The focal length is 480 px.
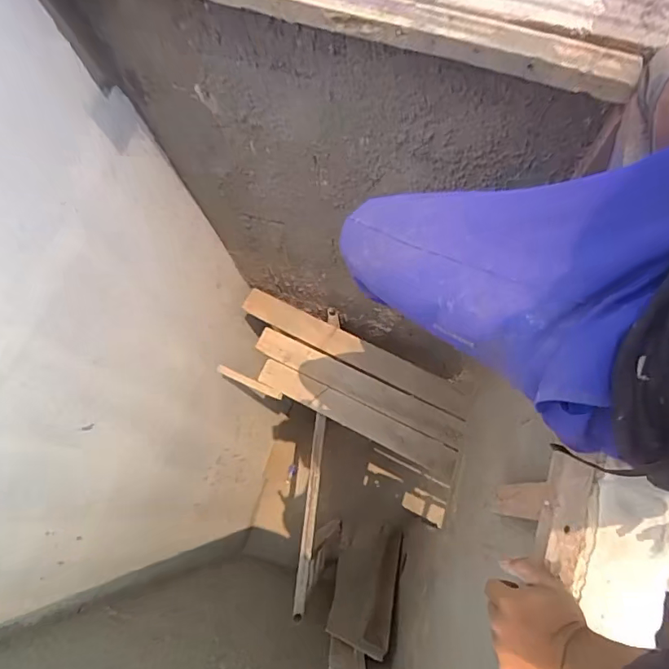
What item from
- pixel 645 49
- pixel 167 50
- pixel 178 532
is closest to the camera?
pixel 645 49

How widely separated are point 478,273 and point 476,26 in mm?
452

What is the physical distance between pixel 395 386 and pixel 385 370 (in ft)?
0.251

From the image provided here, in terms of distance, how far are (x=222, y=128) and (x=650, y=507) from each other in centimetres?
116.5

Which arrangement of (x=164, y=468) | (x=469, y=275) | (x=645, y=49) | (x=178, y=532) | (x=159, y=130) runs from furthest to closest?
(x=178, y=532), (x=164, y=468), (x=159, y=130), (x=645, y=49), (x=469, y=275)

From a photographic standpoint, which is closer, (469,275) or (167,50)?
(469,275)

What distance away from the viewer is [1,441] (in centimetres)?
110.8

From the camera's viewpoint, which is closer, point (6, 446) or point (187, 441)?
point (6, 446)

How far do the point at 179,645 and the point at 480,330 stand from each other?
5.093ft

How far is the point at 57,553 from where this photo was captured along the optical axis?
1.401 m

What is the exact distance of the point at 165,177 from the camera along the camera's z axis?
1441 mm

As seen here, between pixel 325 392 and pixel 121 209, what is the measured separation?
3.022ft

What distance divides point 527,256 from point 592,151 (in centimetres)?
50.2

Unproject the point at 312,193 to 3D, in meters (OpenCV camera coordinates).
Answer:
(-0.052, -0.365, 1.332)

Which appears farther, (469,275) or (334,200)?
(334,200)

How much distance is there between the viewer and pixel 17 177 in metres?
1.032

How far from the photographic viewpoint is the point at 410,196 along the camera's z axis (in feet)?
1.933

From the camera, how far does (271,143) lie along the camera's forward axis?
1.194 meters

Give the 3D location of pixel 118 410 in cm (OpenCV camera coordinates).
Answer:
(-66.7, 24.6, 152.0)

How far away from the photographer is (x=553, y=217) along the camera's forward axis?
474 mm

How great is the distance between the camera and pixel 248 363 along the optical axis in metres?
2.204

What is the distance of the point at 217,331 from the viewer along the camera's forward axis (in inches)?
79.36

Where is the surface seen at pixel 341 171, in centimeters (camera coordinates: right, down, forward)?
(2.4, -38.4, 120.9)
